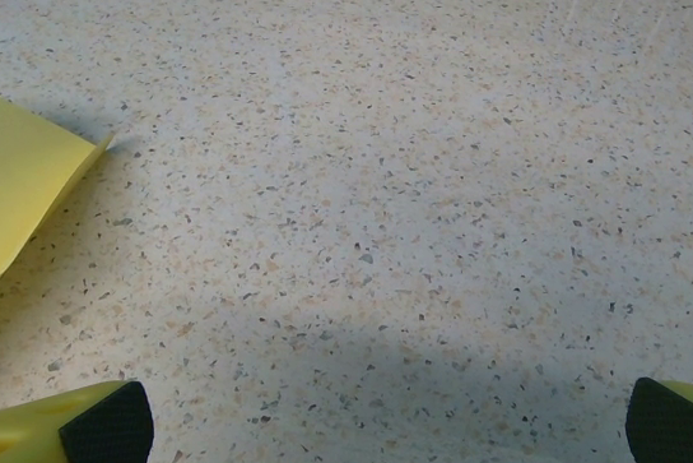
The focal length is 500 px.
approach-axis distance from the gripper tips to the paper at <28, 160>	10.8 cm
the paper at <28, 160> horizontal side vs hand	left
